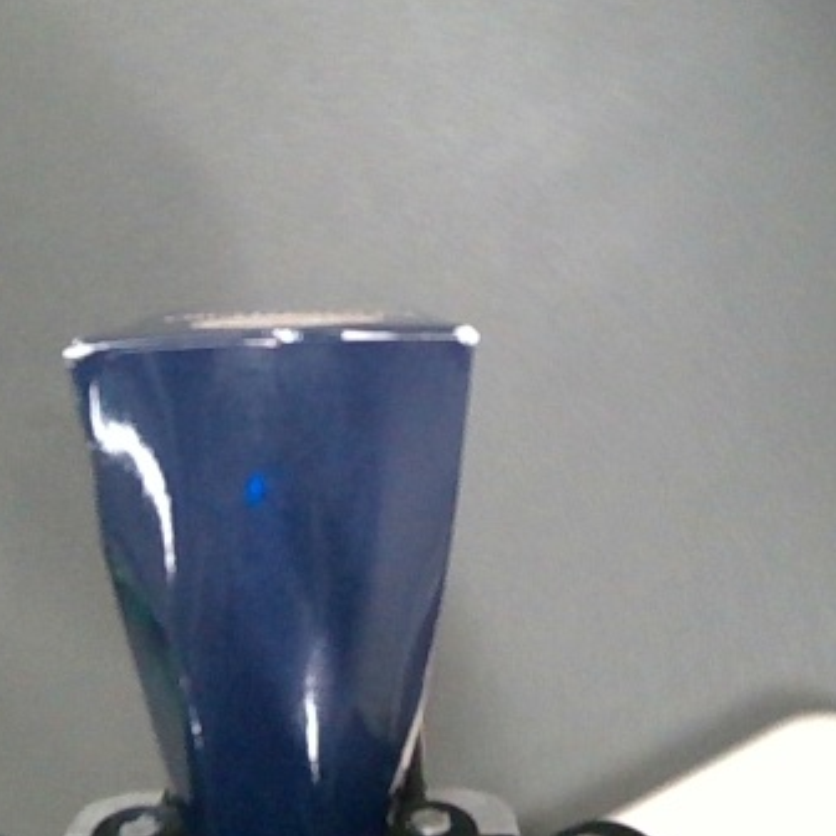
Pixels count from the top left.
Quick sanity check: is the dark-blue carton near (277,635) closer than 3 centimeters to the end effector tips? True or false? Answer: false
